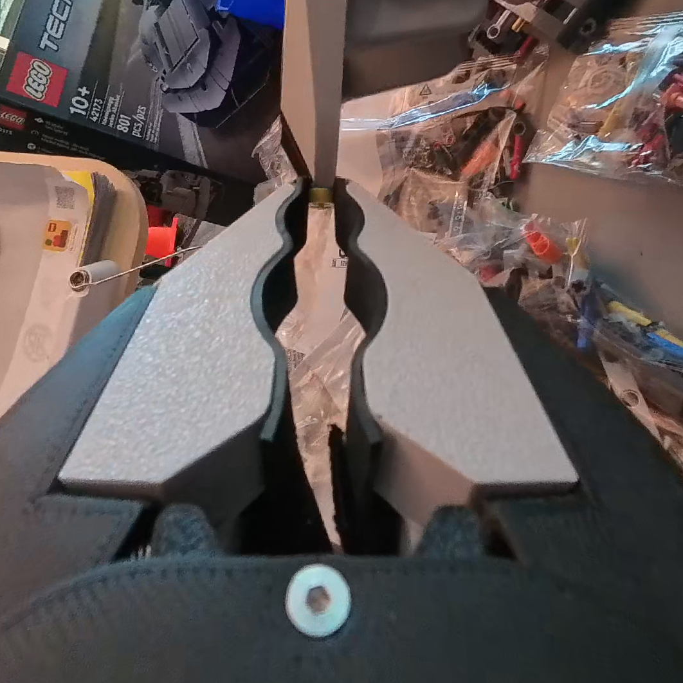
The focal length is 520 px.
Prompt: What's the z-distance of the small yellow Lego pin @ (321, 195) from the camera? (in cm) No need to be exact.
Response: 13 centimetres.

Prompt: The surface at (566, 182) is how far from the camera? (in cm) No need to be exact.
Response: 24 centimetres.

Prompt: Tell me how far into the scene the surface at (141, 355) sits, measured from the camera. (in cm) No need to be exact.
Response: 8 centimetres.

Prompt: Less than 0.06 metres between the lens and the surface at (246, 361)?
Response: No.

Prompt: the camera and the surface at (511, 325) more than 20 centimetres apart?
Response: No.

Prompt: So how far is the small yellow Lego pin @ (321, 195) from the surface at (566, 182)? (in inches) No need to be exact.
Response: 6 inches.

